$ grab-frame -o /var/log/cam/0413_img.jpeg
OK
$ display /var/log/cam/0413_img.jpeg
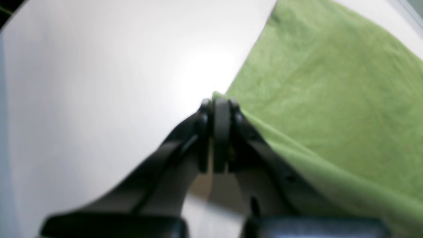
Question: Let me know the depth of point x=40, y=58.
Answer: 17.2 cm.

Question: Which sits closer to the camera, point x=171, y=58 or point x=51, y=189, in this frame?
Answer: Point x=51, y=189.

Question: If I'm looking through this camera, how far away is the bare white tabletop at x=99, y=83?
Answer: 18.0 cm.

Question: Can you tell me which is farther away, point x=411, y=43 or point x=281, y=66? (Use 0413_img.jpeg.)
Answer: Point x=411, y=43.

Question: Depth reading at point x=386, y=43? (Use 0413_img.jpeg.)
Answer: 30.4 cm.

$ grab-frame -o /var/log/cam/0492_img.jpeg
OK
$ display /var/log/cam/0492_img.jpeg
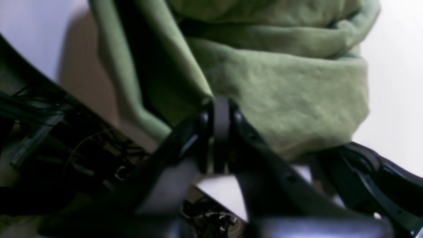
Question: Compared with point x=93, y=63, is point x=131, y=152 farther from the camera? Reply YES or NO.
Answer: YES.

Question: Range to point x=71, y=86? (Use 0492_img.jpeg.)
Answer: 14.1 cm.

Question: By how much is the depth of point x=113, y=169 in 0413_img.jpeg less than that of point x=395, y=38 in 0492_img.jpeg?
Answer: 6.3 cm.

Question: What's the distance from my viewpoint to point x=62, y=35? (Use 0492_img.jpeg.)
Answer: 15.0 cm.

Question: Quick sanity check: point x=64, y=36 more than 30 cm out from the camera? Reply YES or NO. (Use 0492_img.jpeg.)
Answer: NO.

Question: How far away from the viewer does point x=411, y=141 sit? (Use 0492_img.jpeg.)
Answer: 18.7 cm.

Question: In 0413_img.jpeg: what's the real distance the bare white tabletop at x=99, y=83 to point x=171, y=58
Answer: 7.9 cm.

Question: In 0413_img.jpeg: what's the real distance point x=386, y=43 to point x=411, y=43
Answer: 9.0 cm.

